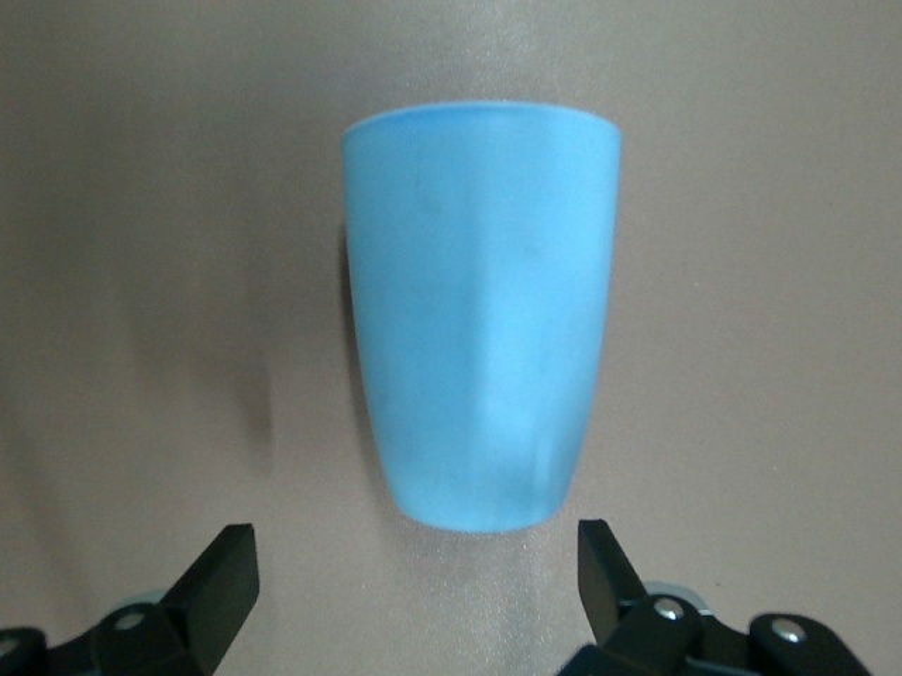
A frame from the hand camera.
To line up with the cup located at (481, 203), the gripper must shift right.
